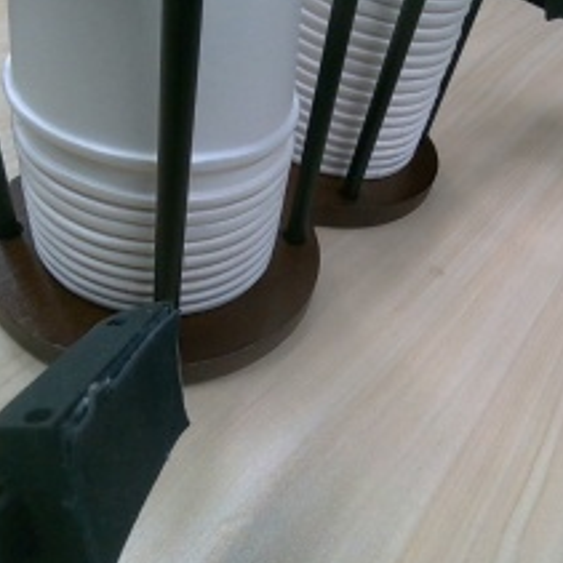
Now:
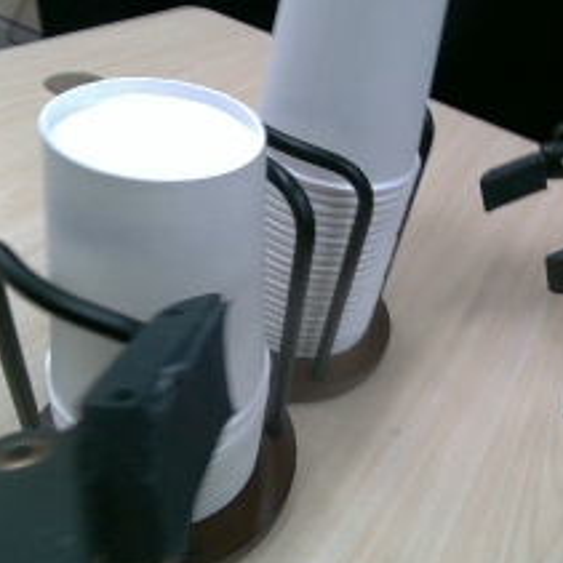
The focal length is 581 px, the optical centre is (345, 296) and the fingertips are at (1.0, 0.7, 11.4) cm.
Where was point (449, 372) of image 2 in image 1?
[504, 222]
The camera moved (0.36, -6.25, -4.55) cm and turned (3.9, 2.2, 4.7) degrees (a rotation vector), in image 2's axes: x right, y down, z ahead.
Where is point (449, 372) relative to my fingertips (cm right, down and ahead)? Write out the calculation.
Match in image 1: (504, 222)
Lens distortion: small
Corrected for the turn = (504, 222) rotated by (-3.9, -2.2, -4.7) degrees = (474, 251)
Disparity in y = 251 − 372 = -121 px
Pixels from centre = 251 − 296 = -45 px
Depth = (focal length × move down − pixels from centre × move ahead) / disparity = (581 × (-6.25) − (-45) × (-4.55)) / (-121) = (-3631.25 − 204.75) / (-121) = -3836 / (-121) = 31.7 cm
Right of the camera = (x − centre x) × depth / focal length = (449 − 345) × 31.7 / 581 = 5.7 cm
Down from the camera = (y − centre y) × depth / focal length = (372 − 296) × 31.7 / 581 = 4.1 cm
Offset = (right, down, depth) − fingertips = (5.7, 4.1, 31.7) − (1.0, 0.7, 11.4) = (4.7, 3.4, 20.3) cm
Between the fingers? no
